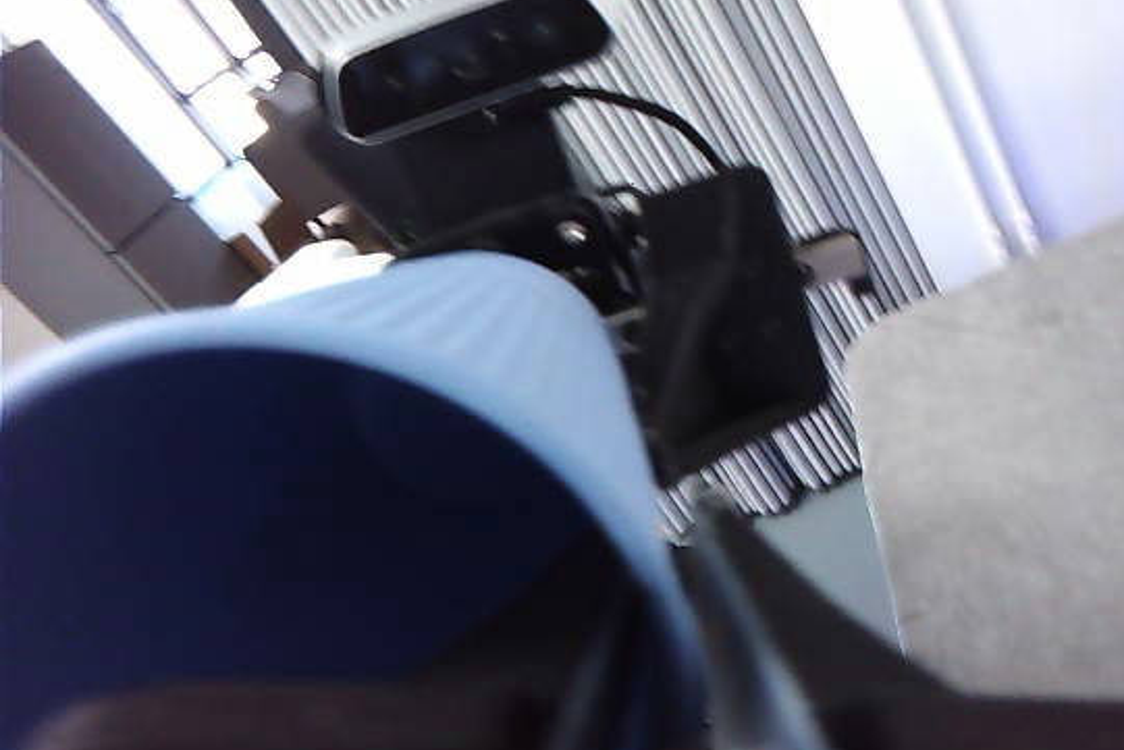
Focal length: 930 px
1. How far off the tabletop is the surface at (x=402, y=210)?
43.6 centimeters
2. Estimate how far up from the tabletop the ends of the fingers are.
41.7 centimeters
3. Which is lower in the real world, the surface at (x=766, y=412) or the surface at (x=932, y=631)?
the surface at (x=932, y=631)
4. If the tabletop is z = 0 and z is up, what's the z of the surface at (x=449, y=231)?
42.7 centimeters
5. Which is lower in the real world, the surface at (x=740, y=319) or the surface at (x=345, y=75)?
the surface at (x=740, y=319)
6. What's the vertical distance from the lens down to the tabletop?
49.8 centimeters
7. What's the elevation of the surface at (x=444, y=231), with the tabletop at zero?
42.6 centimeters
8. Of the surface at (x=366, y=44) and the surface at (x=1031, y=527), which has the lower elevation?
the surface at (x=1031, y=527)
